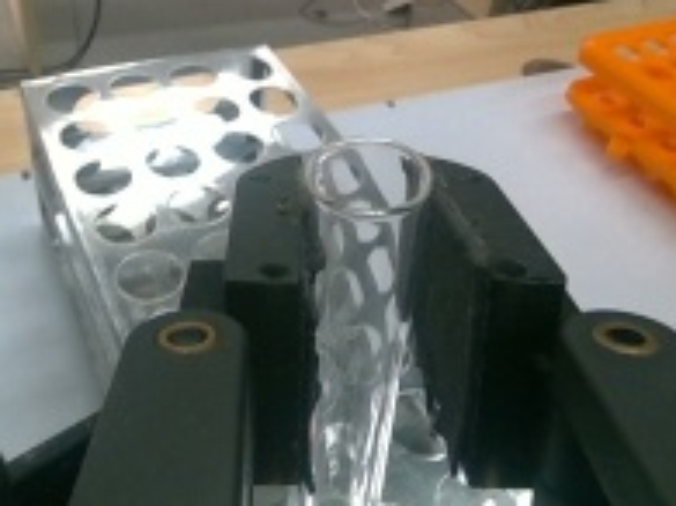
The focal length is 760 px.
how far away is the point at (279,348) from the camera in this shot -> 8.3 centimeters
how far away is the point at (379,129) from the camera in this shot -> 40.3 centimeters
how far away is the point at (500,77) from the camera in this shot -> 49.7 centimeters
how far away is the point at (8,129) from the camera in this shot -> 39.0 centimeters
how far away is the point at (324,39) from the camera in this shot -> 178.0 centimeters
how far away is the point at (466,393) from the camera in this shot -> 8.6 centimeters
